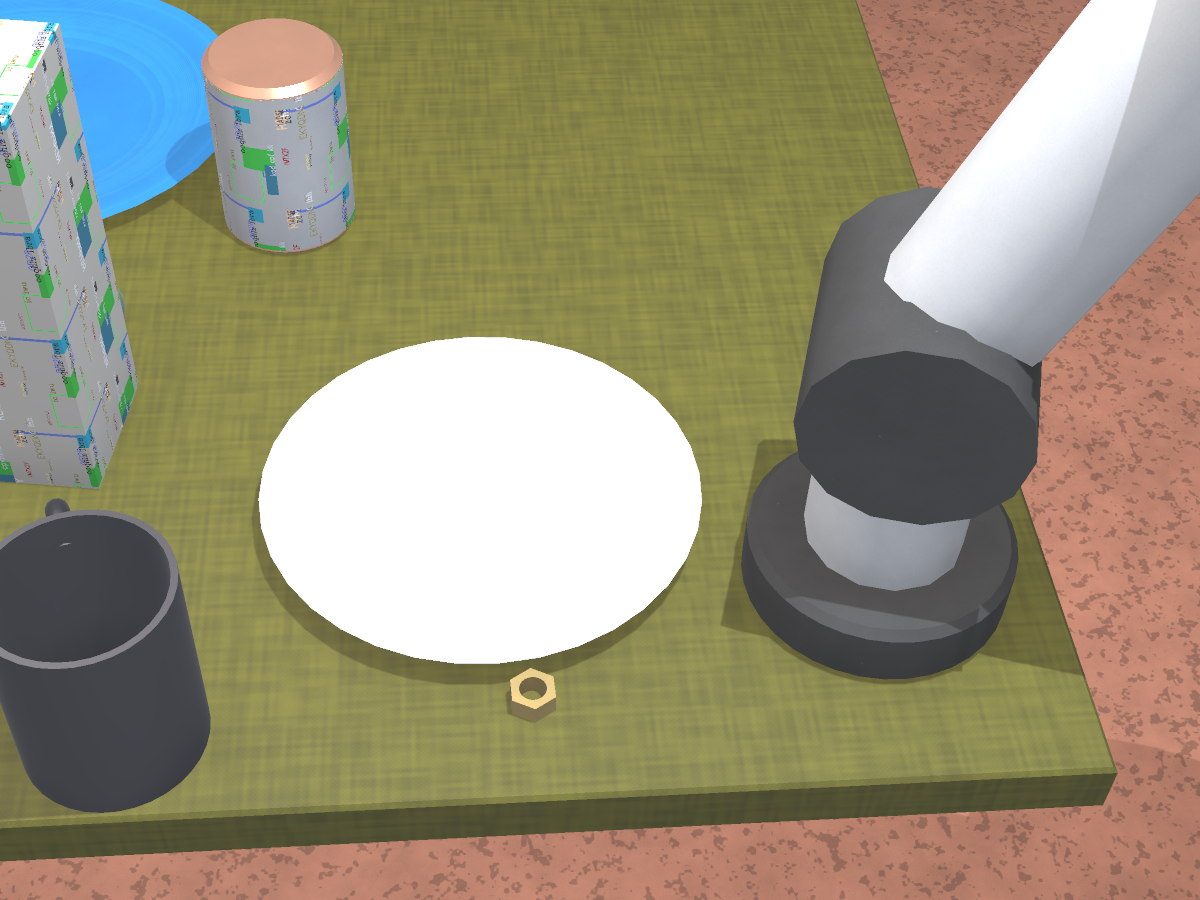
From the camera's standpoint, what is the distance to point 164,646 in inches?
26.21

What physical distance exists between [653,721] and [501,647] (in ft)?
0.245

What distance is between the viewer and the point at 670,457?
0.844m

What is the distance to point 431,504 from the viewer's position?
2.724 ft

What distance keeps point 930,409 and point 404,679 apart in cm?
26.6

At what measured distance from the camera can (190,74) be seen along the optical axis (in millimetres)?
1060

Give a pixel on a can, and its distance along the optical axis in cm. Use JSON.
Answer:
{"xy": [280, 134], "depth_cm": 90.0}

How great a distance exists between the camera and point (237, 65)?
0.896 m

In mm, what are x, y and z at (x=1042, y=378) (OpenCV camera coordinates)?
(468, -76, 1807)

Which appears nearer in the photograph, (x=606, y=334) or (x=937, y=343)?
(x=937, y=343)

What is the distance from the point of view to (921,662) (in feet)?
2.498

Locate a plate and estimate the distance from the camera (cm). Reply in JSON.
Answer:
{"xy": [480, 500], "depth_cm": 83.3}

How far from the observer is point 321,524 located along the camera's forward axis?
0.810 meters

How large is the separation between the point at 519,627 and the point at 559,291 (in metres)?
0.245

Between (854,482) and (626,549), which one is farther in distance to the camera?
(626,549)

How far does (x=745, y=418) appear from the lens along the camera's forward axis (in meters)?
0.885

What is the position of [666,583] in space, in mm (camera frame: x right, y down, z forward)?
(31, 61, 786)

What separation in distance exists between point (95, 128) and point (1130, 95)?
67.0 cm
